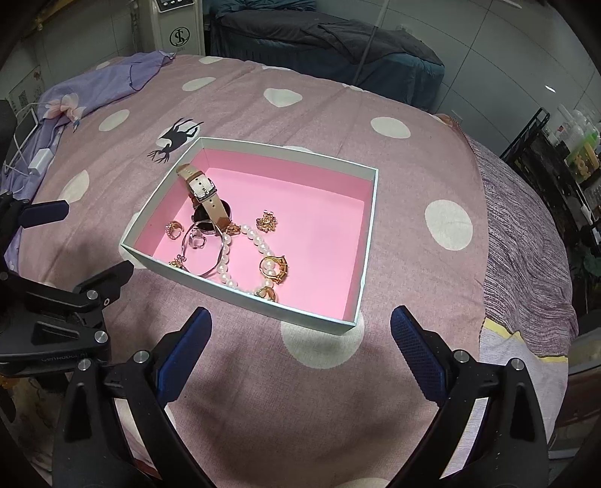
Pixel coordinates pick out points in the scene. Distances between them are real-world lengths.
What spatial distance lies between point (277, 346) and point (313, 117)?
32.0 centimetres

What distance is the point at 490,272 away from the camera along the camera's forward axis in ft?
0.68

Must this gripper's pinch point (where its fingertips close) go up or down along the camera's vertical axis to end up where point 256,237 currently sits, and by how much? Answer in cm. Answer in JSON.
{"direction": "up", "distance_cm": 4.2}

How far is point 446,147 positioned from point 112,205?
508 mm

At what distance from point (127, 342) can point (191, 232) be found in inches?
5.20

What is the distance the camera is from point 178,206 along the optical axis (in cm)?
23.0

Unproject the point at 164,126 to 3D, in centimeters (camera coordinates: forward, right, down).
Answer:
(29.5, -22.0, -19.0)

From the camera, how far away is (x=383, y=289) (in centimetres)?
19.9

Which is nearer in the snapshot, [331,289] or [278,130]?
[331,289]

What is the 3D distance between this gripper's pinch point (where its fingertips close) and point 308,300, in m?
0.07

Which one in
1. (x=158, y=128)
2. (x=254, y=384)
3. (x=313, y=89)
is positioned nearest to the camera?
(x=254, y=384)

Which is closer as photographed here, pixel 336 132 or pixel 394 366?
pixel 394 366

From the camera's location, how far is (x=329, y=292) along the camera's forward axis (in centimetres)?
19.6

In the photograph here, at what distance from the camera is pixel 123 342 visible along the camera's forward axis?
0.16 m

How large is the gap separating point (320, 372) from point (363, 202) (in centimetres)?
17.7

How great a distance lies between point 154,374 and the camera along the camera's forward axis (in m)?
0.06

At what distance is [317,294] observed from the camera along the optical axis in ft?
0.64

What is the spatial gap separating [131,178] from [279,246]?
227 mm

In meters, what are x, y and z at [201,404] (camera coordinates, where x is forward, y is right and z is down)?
(0.141, -0.080, 0.131)

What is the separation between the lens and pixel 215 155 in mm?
246

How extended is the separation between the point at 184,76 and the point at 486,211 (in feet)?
2.08

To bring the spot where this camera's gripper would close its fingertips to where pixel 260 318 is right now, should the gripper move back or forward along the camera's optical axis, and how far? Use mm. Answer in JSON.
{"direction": "forward", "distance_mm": 53}

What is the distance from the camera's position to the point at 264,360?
165 mm

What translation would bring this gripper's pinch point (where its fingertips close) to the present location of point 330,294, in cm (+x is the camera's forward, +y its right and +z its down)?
(6.6, 2.6, 0.8)

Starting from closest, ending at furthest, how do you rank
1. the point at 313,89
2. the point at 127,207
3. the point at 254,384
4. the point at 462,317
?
the point at 254,384, the point at 462,317, the point at 127,207, the point at 313,89

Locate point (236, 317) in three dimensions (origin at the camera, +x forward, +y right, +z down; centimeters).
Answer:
(18.3, -5.3, 6.2)

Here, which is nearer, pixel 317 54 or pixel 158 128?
pixel 158 128
